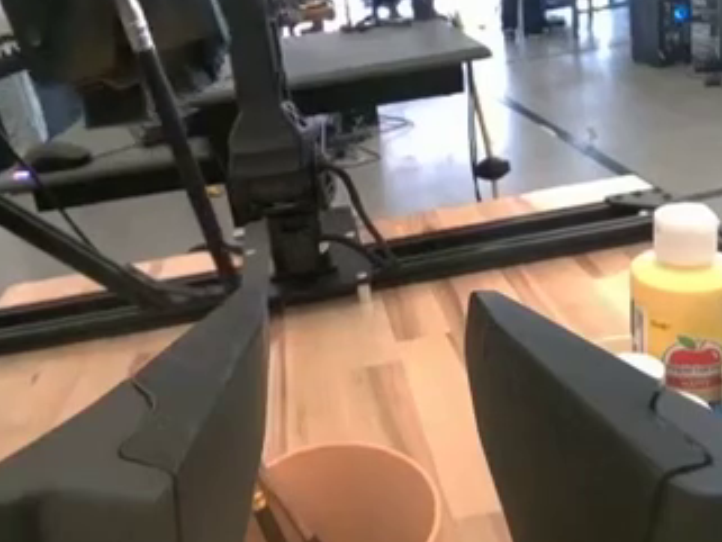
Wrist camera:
### At what distance from the camera does the point at [437, 154] appear? A rough figure will do.
~3.9 metres

### What distance separates the point at [405, 158] from the camera? A rough figure will do.
~3.9 metres

### How much distance separates the camera from the point at [705, 82]? A rough figure will do.
~4.5 metres

### Ranking the point at [547, 455] and the point at [280, 286] by distance from the camera, which comes out farther?
The point at [280, 286]

### I'd like to know the distance between the point at [405, 158] and the point at [280, 286]. A rough figure will do.
~3.3 metres

